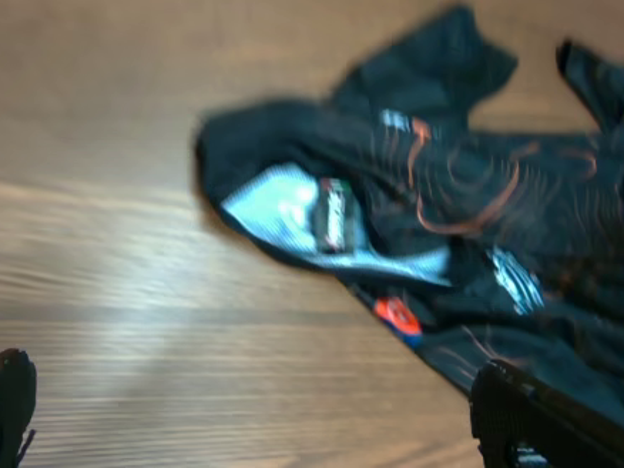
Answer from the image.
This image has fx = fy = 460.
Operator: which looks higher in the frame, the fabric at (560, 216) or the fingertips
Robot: the fabric at (560, 216)
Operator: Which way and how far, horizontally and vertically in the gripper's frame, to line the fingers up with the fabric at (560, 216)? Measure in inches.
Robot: right 10.2 in and down 4.0 in
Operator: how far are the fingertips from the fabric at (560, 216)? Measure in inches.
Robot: 15.5 in
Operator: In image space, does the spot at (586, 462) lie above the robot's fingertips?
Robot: no
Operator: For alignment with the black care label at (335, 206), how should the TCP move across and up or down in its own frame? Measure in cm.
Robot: right 5.4 cm and down 6.4 cm
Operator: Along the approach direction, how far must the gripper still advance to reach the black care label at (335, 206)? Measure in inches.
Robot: 8.6 in
